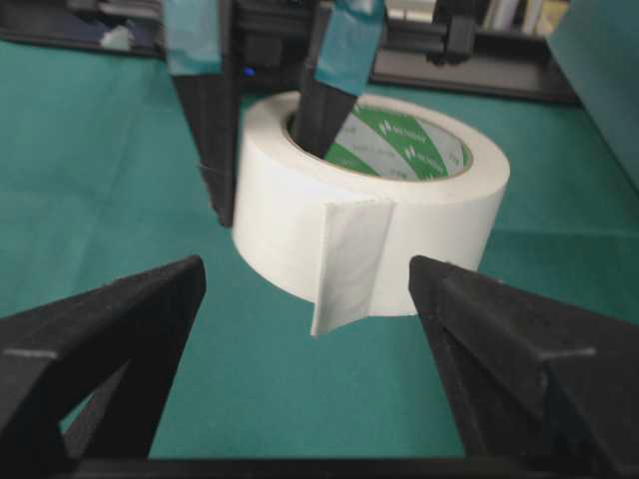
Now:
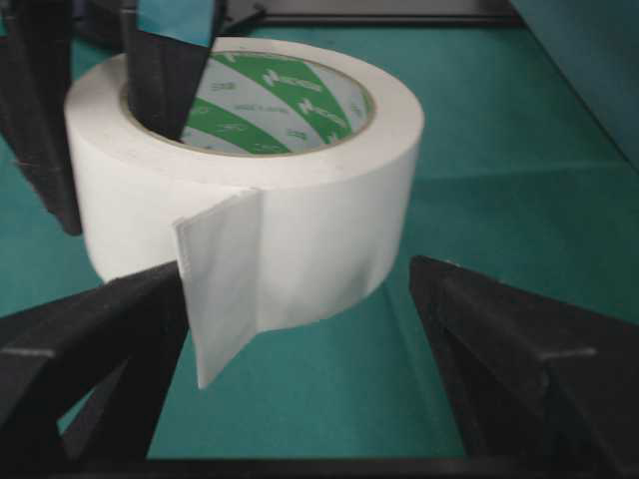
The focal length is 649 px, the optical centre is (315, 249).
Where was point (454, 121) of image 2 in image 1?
[513, 182]
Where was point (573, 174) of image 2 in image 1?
[616, 241]
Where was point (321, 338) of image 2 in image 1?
[386, 349]
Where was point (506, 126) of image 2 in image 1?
[559, 192]
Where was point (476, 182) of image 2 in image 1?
[529, 237]
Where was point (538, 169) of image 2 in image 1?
[585, 233]
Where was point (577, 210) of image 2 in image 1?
[617, 272]
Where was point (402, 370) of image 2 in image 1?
hidden
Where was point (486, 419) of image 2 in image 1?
on the gripper
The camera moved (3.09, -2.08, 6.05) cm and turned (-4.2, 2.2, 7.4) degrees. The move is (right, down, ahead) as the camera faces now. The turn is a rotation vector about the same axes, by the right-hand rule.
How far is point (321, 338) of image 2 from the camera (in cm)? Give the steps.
In image 1: (386, 349)
Lens distortion: small
Corrected for the turn = (386, 349) rotated by (4.2, -2.2, -7.4) degrees = (370, 292)
Parallax in x = 370 - 321 = 49 px
Pixels from centre = 370 - 315 = 55 px
Depth = (focal length × move right - pixels from centre × move ahead) / parallax = (649 × 3.09 - 55 × 6.05) / 49 = (2005.41 - 332.75) / 49 = 1672.66 / 49 = 34.1 cm
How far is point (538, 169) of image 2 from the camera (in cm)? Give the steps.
In image 1: (585, 233)
Lens distortion: small
Corrected for the turn = (585, 233) rotated by (4.2, -2.2, -7.4) degrees = (551, 153)
Parallax in y = 153 - 169 = -16 px
Pixels from centre = 153 - 249 = -96 px
Depth = (focal length × move down - pixels from centre × move ahead) / parallax = (649 × (-2.08) - (-96) × 6.05) / (-16) = (-1349.92 - (-580.8)) / (-16) = -769.12 / (-16) = 48.1 cm
